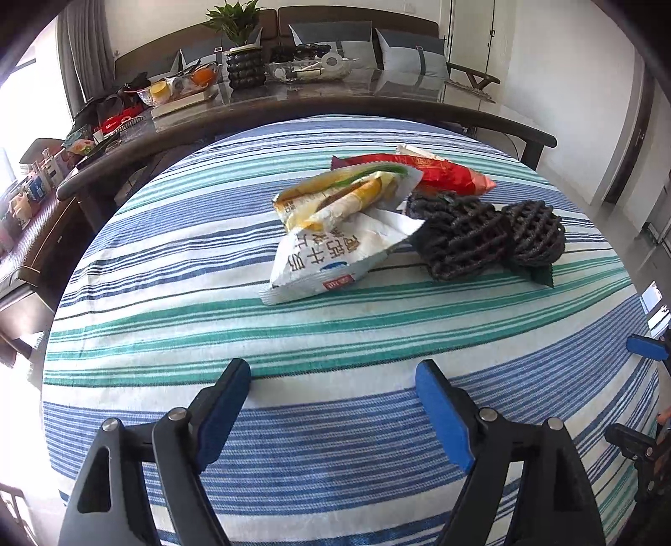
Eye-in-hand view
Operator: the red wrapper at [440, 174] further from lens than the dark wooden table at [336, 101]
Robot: no
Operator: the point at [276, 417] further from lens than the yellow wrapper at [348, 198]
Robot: no
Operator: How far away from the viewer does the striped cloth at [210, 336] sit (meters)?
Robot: Close to 0.129 meters.
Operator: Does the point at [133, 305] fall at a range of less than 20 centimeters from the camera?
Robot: yes
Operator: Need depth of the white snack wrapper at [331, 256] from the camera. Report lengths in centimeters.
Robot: Roughly 12.4 centimeters.
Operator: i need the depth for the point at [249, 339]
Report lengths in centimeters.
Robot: Approximately 12.8 centimeters.
